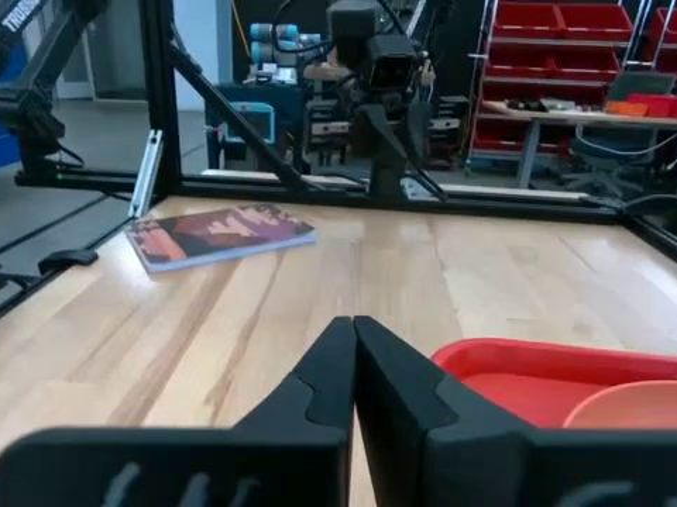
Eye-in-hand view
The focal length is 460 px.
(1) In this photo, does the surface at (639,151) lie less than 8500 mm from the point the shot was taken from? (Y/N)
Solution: Y
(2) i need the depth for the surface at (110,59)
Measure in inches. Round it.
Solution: I'd estimate 190 in.
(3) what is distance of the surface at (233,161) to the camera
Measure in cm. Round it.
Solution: 290 cm, roughly.
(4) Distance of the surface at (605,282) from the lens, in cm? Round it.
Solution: It's 54 cm away.
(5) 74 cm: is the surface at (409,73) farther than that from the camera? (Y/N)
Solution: N
